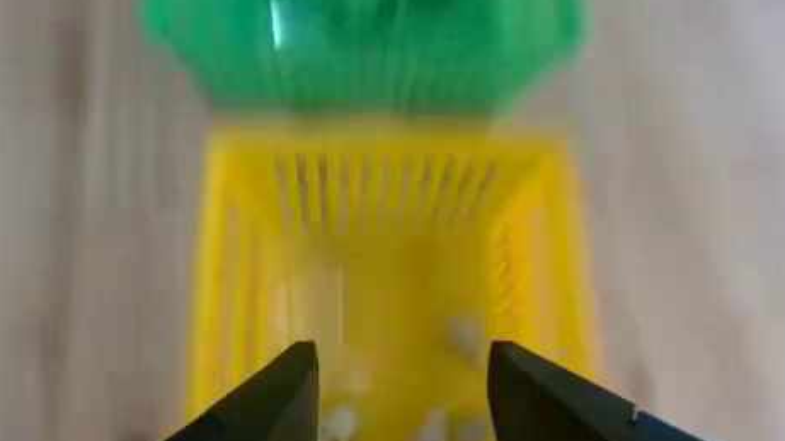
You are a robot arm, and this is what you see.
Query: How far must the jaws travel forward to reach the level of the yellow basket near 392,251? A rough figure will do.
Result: 0.11 m
